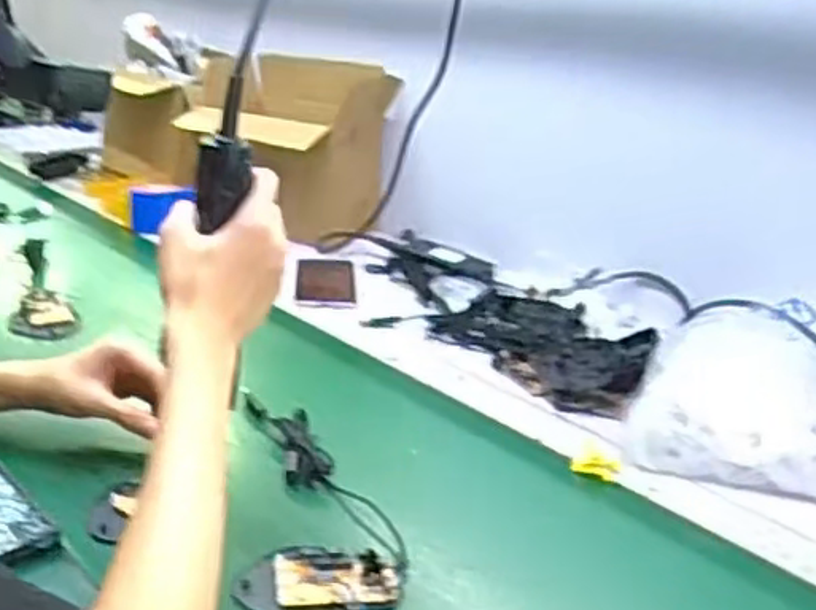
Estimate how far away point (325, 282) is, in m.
1.160
